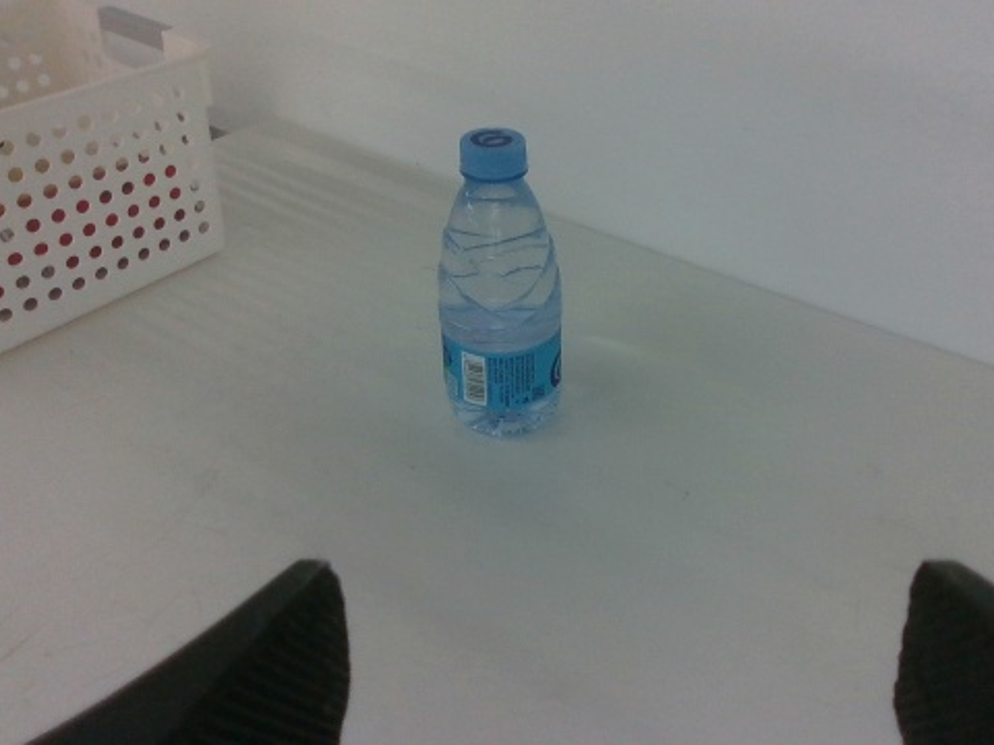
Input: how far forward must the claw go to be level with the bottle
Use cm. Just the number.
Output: 34.4
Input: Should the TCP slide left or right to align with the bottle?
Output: left
